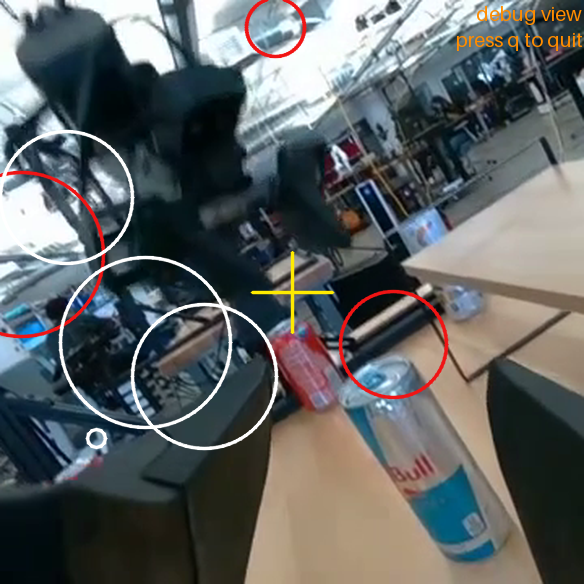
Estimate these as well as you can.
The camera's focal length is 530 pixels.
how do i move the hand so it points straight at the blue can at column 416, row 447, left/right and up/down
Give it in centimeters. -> Shift it 3.5 centimetres to the right and 14.4 centimetres down.
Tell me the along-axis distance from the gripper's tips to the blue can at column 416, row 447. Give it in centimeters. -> Approximately 17.0 centimetres.
